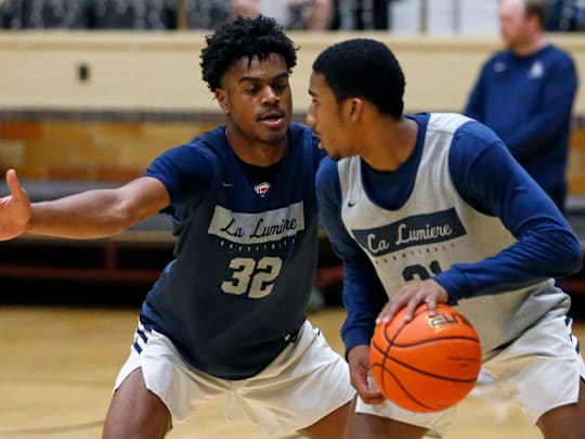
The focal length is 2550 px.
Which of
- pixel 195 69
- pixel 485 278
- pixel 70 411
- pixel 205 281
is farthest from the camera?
pixel 195 69

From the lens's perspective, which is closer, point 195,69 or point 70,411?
point 70,411

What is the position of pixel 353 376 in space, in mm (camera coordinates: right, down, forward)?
(166, 426, 6916)

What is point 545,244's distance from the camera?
6315 mm

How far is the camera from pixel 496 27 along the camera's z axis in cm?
2003

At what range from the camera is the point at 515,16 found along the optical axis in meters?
13.6

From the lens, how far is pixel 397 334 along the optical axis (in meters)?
6.21

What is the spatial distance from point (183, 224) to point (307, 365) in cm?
68

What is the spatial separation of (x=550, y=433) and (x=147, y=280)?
43.5 feet

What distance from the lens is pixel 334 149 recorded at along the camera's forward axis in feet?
22.0

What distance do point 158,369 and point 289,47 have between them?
113 cm

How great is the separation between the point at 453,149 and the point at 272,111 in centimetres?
97

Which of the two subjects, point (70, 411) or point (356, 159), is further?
point (70, 411)

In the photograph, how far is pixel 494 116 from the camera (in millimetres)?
13986

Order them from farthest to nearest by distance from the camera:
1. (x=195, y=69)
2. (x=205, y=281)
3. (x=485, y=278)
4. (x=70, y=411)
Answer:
(x=195, y=69), (x=70, y=411), (x=205, y=281), (x=485, y=278)

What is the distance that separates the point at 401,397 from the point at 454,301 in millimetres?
272

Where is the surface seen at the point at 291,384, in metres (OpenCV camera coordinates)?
(0.00, 0.52, 8.13)

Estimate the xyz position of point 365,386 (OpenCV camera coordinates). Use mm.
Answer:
(196, 447, 6836)

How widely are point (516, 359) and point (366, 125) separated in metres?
0.86

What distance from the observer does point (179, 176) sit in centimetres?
743

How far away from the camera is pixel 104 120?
834 inches

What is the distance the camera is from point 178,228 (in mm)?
7871

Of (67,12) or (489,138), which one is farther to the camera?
(67,12)
